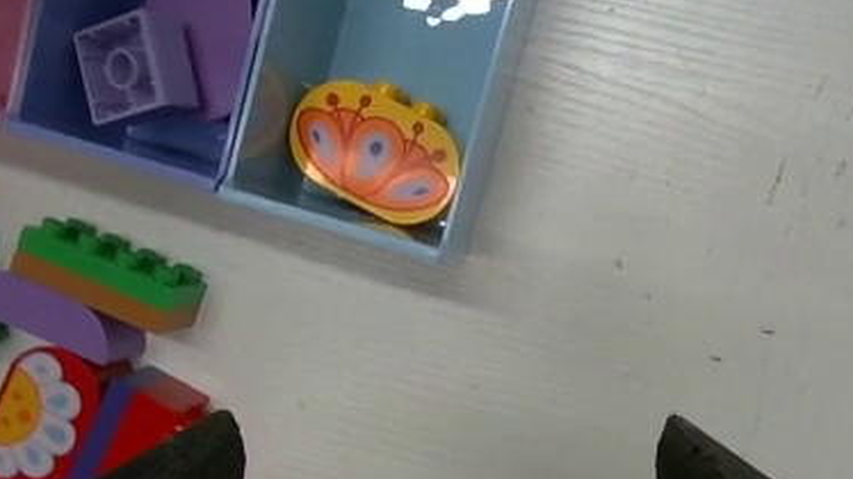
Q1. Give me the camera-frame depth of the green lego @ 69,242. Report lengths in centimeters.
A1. It's about 33.9 cm away.

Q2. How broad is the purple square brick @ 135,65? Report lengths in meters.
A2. 0.037 m, roughly.

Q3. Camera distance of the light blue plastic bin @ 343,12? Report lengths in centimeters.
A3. It's 33.8 cm away.

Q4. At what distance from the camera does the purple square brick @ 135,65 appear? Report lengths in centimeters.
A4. The depth is 30.0 cm.

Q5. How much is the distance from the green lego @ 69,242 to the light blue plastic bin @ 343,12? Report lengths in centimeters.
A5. Somewhere around 13.6 cm.

